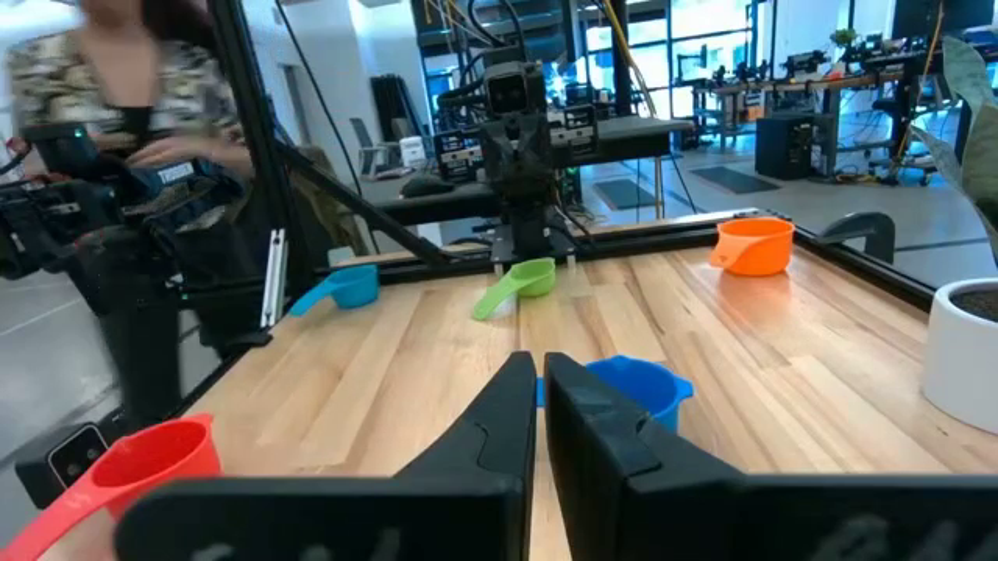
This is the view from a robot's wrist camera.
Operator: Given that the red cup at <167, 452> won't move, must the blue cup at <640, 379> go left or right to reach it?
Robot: left
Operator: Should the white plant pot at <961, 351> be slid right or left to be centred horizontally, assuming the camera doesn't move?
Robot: left
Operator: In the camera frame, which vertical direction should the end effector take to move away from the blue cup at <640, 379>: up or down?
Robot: up
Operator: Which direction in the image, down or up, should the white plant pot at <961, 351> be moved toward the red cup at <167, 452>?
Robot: down
